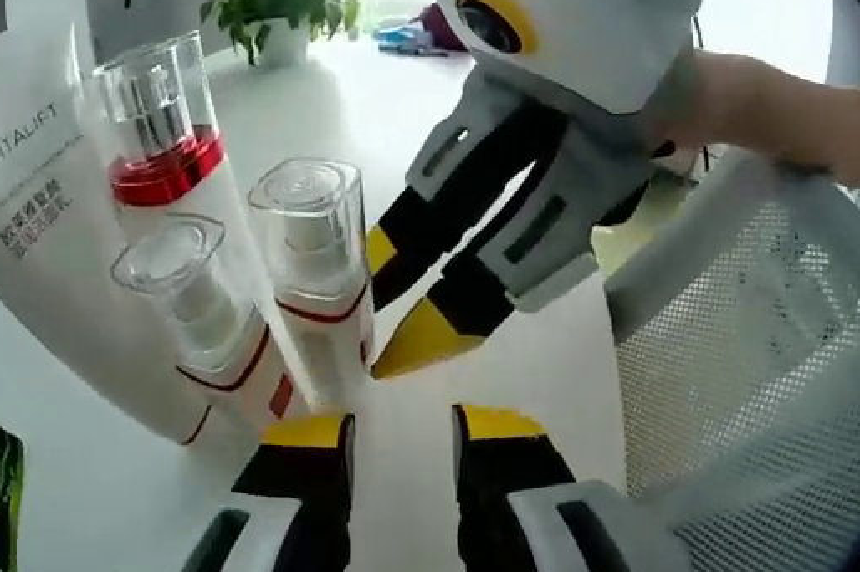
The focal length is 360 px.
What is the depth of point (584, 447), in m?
0.142
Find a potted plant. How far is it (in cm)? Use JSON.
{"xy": [288, 2], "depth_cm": 65.1}
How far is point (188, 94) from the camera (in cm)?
9.4
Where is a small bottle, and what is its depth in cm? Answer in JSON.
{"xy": [308, 201], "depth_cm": 9.5}
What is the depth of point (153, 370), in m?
0.088
